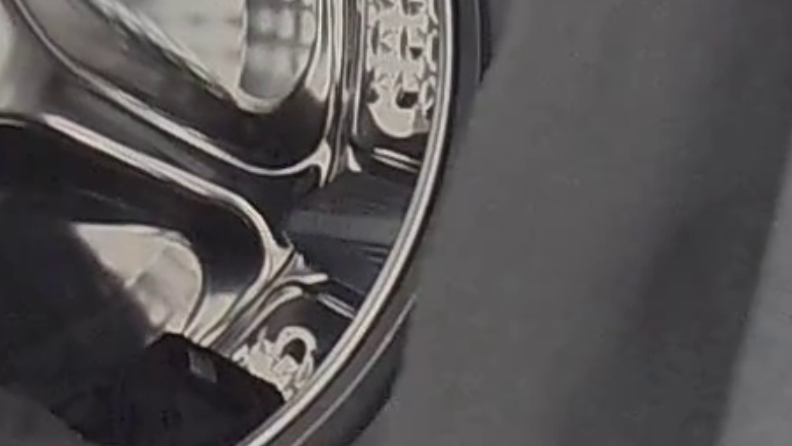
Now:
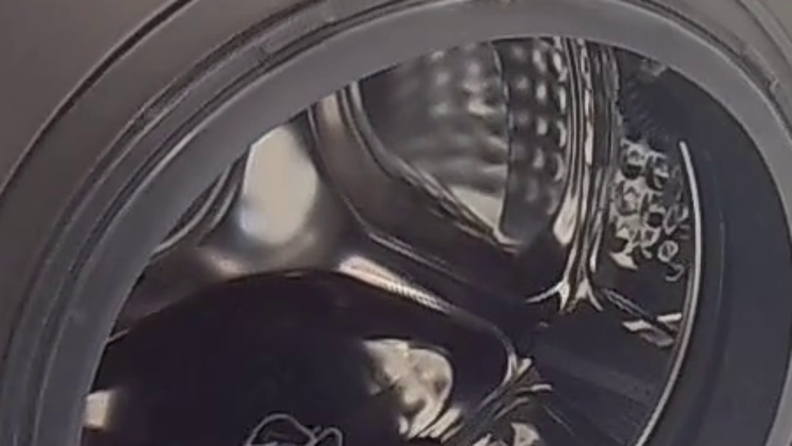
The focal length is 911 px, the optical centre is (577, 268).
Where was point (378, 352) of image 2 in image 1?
[110, 239]
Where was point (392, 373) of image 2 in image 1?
[130, 266]
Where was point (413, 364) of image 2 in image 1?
[153, 253]
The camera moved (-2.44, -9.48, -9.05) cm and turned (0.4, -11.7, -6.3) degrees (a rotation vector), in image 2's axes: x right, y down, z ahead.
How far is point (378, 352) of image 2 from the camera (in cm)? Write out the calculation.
Match in image 1: (110, 239)
Lens distortion: too large to triangulate
Depth by eye ≈ 60.9 cm
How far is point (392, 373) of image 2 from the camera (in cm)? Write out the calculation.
Match in image 1: (130, 266)
Lens distortion: too large to triangulate
Depth by eye ≈ 62.1 cm
